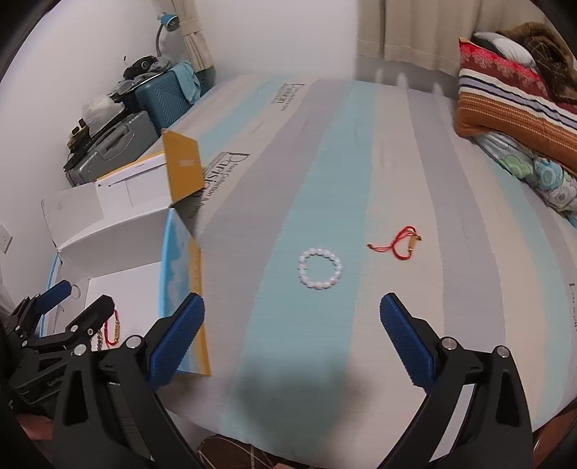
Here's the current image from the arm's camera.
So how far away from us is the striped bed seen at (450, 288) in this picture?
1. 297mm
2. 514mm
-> 1.
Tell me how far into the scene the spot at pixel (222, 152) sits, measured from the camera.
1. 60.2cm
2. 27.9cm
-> 1.
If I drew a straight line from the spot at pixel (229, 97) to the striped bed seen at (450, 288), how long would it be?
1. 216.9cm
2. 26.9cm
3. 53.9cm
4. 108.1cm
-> 4.
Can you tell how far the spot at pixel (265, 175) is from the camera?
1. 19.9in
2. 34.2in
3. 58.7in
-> 1.
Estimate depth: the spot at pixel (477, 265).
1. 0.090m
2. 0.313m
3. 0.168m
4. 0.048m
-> 2.
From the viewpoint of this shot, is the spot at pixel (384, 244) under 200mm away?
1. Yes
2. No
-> 2.
